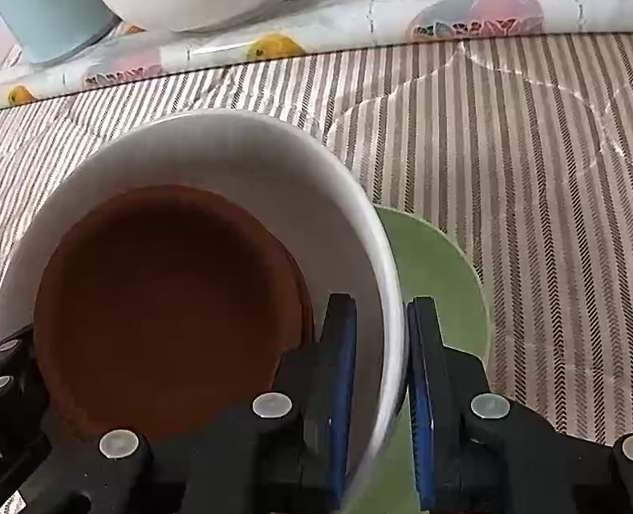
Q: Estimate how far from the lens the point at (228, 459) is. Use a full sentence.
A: The point at (228, 459) lies at roughly 70 millimeters from the camera.
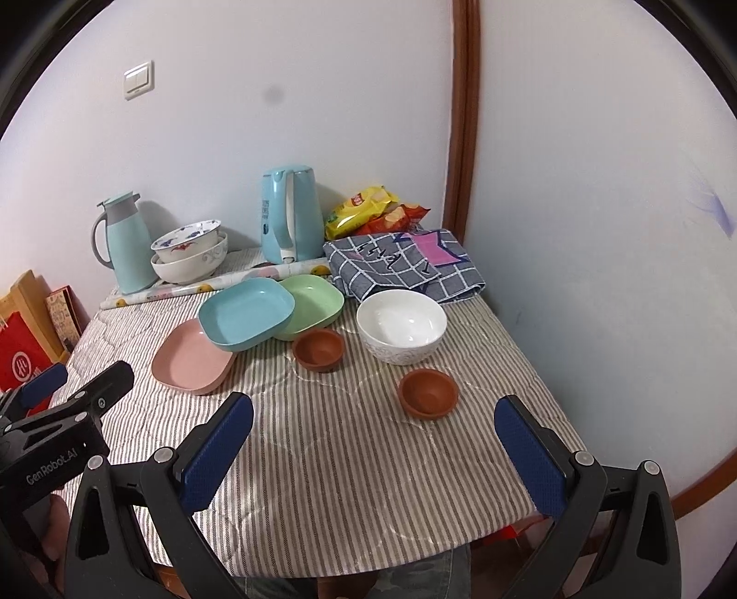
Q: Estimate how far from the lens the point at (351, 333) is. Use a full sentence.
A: The point at (351, 333) lies at roughly 433 millimeters from the camera.
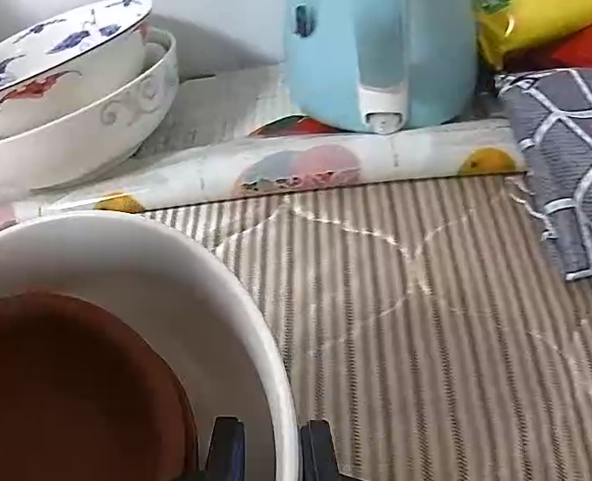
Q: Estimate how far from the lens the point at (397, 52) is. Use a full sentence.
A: The point at (397, 52) lies at roughly 281 millimeters from the camera.
